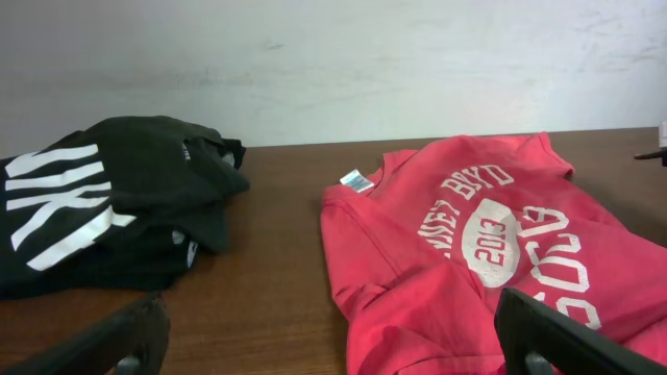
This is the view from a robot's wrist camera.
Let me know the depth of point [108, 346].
0.071 m
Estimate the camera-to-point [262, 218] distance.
0.427 m
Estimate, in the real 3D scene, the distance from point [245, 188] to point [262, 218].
0.050 m
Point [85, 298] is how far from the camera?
0.316 m
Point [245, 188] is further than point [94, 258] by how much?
0.090 m
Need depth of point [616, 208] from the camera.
0.428 m
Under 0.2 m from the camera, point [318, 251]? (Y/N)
N
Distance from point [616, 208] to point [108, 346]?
0.542 m
